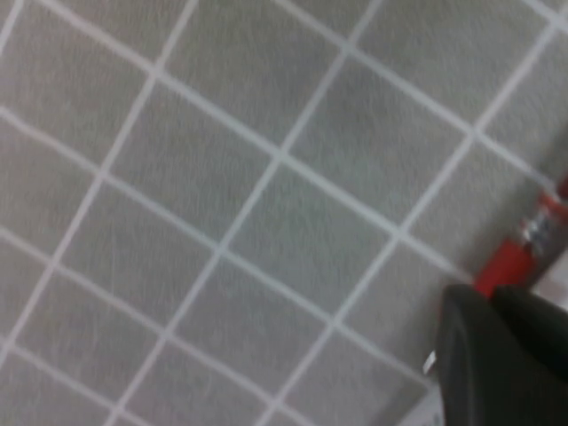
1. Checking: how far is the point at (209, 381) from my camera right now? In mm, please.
About 208 millimetres.
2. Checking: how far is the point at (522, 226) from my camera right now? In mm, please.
About 177 millimetres.
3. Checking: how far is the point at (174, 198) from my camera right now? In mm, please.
About 189 millimetres.
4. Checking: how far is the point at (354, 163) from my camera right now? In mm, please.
About 180 millimetres.
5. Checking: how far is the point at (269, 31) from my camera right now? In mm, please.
About 171 millimetres.
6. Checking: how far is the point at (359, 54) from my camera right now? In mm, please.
About 170 millimetres.
